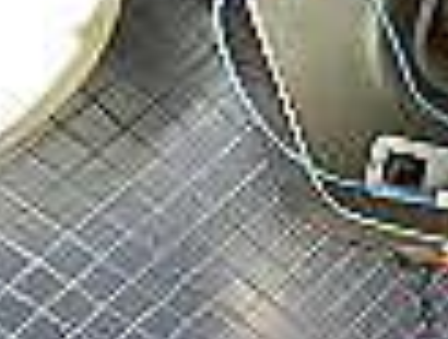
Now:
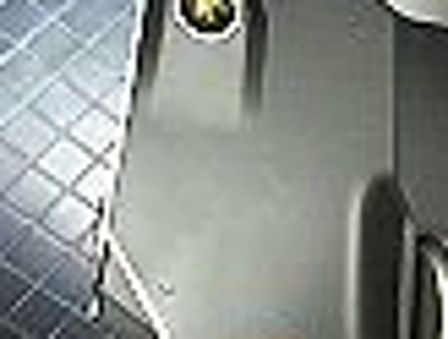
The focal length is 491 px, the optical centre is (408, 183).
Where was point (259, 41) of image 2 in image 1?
out of view
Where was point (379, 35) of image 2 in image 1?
out of view
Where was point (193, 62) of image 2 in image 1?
out of view
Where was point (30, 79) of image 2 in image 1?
out of view
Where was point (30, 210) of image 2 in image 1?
out of view
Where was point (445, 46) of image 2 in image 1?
out of view
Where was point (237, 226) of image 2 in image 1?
out of view
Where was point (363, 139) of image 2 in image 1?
out of view
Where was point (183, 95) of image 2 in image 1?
out of view
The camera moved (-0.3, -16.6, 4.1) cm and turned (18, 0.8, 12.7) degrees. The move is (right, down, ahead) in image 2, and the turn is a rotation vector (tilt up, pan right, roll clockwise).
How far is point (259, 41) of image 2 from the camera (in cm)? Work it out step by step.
Match in image 1: out of view, so can't triangulate
Depth by eye ≈ 44.3 cm
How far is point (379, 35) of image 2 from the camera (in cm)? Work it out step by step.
Match in image 1: out of view, so can't triangulate
Depth by eye ≈ 48.2 cm
